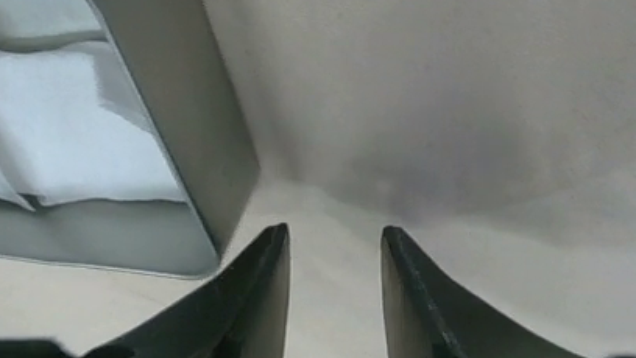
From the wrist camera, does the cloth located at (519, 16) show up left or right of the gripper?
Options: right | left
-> right
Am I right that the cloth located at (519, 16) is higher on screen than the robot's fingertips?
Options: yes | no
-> yes
